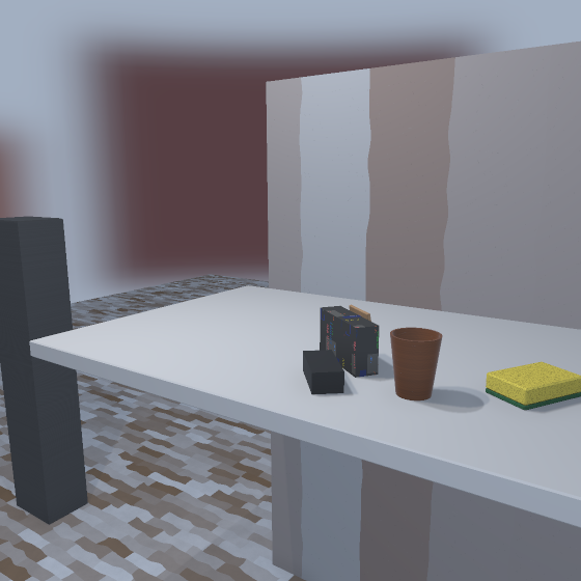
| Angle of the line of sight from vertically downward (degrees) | 79 |
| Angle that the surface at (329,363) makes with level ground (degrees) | 0 |
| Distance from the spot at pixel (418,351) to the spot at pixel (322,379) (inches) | 5.2 |
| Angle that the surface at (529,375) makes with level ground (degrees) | 0 |
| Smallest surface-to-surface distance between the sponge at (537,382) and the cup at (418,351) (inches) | 2.8 |
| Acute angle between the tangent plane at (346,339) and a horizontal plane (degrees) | 90 |
